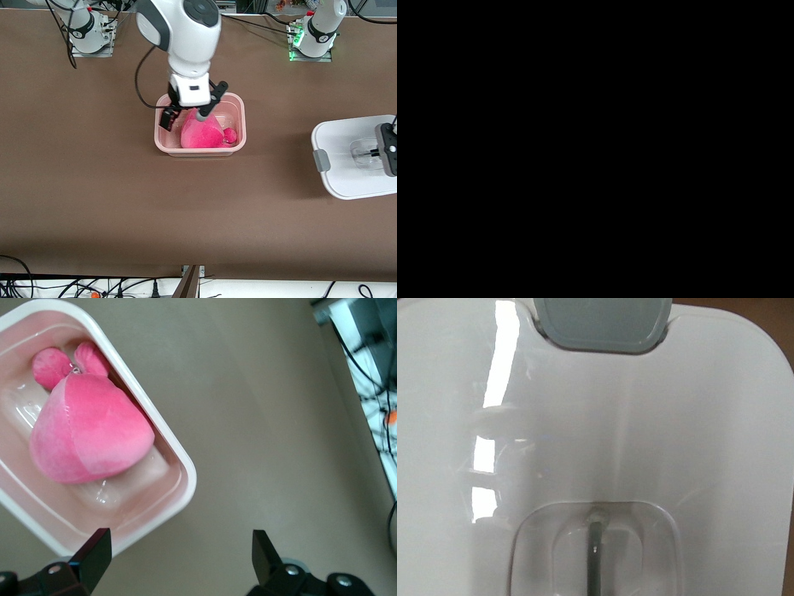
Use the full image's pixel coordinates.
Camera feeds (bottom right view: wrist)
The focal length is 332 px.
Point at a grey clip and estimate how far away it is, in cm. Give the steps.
Position in the image: (602, 318)
Opposite edges: (535, 314), (666, 322)
Span in the image = √((666 - 535)² + (322 - 314)²) = 131 px
Physical span ≈ 6.0 cm
Distance from the camera = focal length · physical span / span in the image = 332 · 6.0 / 131 = 15.2 cm
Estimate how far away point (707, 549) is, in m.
0.188
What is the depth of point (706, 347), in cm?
16.3
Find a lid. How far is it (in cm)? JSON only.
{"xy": [569, 438], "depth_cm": 16.9}
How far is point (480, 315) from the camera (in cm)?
14.2
